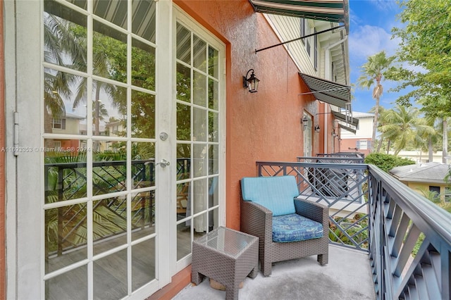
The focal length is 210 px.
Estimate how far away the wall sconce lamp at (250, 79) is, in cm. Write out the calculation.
Edges: (251, 68), (251, 93)
Physical span ≈ 35.4 cm
Span in the image = 93 − 68 = 25 px
Depth = focal length × physical span / span in the image = 210 × 35.4 / 25 = 297.4 cm
